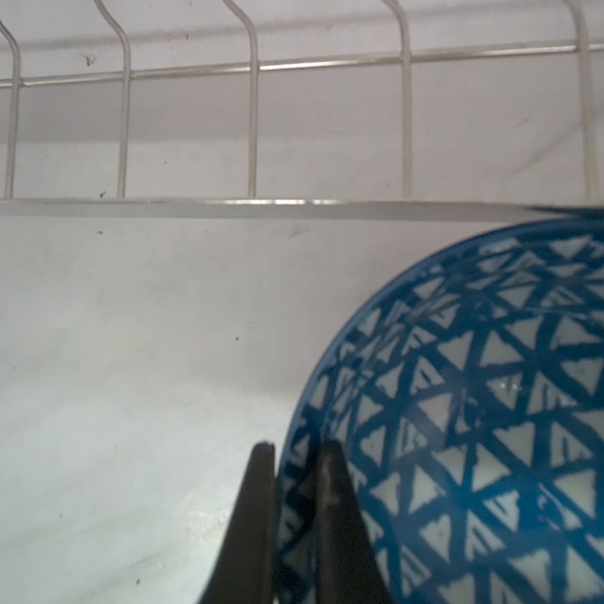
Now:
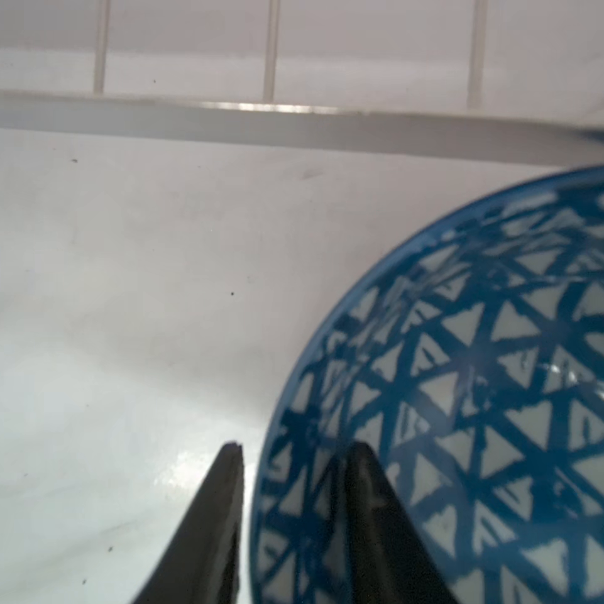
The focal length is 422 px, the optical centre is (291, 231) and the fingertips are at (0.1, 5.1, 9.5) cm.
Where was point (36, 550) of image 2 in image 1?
[71, 587]
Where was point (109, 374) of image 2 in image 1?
[132, 417]
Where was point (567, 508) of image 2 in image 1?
[550, 520]
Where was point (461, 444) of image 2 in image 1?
[455, 458]
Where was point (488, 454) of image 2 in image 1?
[478, 468]
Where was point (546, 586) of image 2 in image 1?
[531, 592]
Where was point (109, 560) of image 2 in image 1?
[136, 593]
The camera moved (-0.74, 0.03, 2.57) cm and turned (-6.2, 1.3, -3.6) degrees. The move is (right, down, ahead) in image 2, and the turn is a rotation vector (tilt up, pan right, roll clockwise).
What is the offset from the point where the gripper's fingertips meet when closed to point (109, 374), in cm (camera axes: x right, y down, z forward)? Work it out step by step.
Match in image 1: (132, 417)
Lens distortion: small, but non-square pixels can throw off triangulation
Depth ≈ 13.8 cm
Right of the camera ≈ -6.0 cm
Down from the camera ≈ 4.4 cm
Offset = (right, down, depth) - fingertips = (-6.0, 4.4, 13.8) - (0.1, 5.1, 9.5) = (-6.1, -0.7, 4.3) cm
Would closing now pinch that exact spot? no
